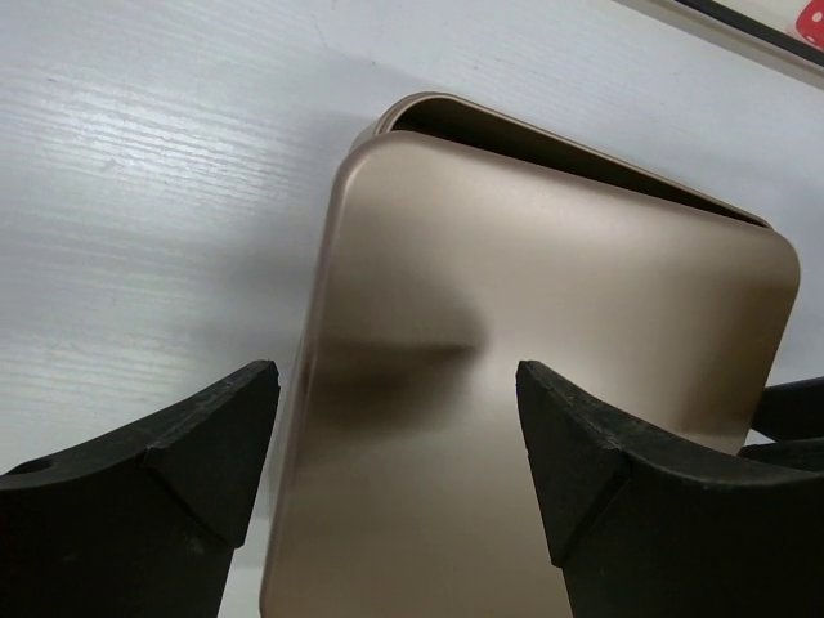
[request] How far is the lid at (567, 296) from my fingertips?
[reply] 6 cm
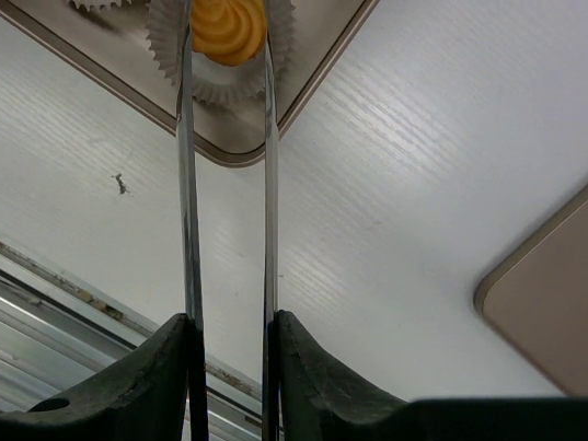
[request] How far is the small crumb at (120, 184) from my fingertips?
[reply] 15 cm
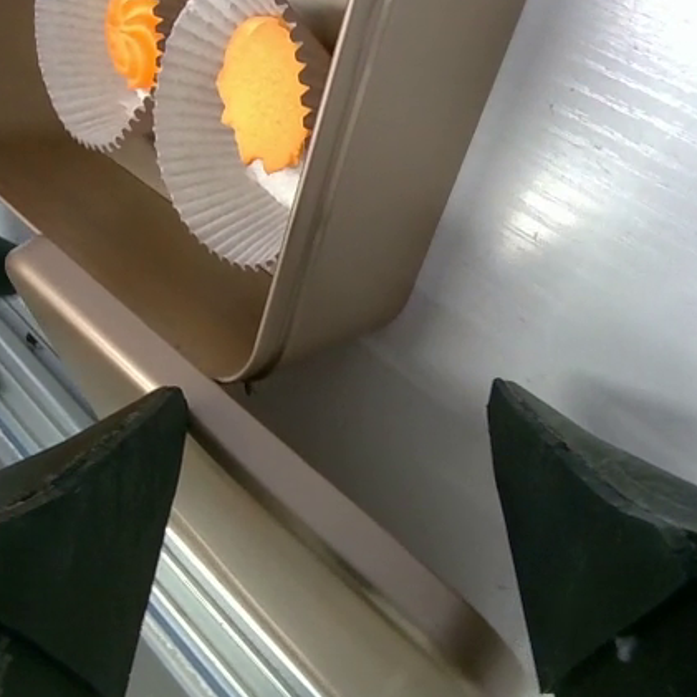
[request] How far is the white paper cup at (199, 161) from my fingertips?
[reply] 9 cm
